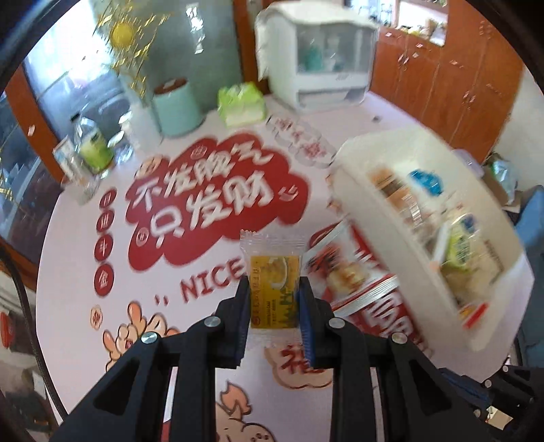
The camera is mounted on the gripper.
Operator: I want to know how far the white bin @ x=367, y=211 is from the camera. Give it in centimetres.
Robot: approximately 23.6cm
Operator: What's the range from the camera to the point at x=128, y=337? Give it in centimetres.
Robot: approximately 21.5cm
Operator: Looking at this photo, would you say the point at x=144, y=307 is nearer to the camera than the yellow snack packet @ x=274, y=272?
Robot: nope
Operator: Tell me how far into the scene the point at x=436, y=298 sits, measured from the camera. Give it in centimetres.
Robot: approximately 15.4cm
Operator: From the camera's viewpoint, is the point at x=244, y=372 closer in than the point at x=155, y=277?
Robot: yep
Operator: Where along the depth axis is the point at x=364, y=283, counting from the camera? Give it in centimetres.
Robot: approximately 18.3cm
